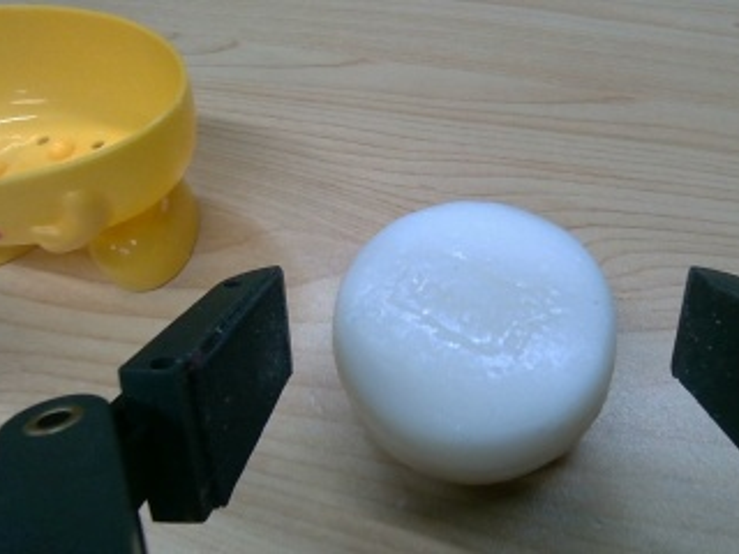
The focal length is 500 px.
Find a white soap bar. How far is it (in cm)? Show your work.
Position in the image: (472, 324)
Edge pixels: (474, 204), (474, 483)
Size in pixels = 483 - 204 = 279 px
Real size ≈ 6.4 cm
Depth = focal length · real size / size in pixels = 500 · 6.4 / 279 = 11.5 cm
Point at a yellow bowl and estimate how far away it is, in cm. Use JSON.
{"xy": [75, 114], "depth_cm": 16.4}
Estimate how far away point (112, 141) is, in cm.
16.4
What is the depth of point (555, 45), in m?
0.220
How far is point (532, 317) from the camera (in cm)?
10.7
